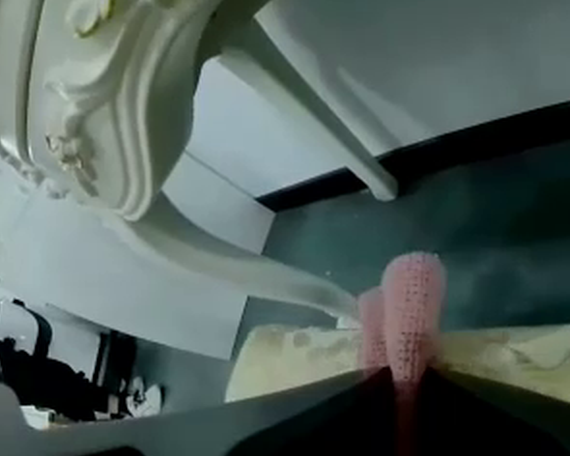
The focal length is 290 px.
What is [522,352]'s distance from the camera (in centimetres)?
6.9

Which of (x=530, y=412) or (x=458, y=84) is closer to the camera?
(x=530, y=412)

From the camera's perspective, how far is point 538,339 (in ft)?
0.225

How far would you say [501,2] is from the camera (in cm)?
29.4

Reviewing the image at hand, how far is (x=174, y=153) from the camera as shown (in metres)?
0.192

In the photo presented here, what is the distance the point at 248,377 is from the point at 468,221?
1.824ft

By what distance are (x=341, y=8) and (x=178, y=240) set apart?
43.8 cm

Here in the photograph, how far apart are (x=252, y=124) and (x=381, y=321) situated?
0.788 m

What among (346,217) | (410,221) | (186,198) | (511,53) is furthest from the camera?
(186,198)

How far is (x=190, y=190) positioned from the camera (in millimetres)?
1067

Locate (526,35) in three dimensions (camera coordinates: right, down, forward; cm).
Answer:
(35.5, -33.1, 31.0)

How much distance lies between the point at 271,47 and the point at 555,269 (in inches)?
25.56

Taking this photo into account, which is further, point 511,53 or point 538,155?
point 538,155

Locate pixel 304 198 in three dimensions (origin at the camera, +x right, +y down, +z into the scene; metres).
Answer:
(0.065, -0.105, 1.051)

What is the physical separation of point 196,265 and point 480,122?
592 mm

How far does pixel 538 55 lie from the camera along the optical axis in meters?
0.321

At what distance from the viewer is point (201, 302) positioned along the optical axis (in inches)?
41.69

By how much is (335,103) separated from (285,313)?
0.639 metres

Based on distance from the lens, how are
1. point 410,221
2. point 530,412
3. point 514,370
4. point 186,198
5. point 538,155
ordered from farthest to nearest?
point 186,198, point 410,221, point 538,155, point 514,370, point 530,412

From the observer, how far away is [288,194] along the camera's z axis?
1064 mm

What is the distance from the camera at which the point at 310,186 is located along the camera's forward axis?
97.0 cm

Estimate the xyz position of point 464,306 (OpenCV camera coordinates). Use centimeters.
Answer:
(33.0, 15.6, 47.0)

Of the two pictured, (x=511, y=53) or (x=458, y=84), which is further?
(x=458, y=84)
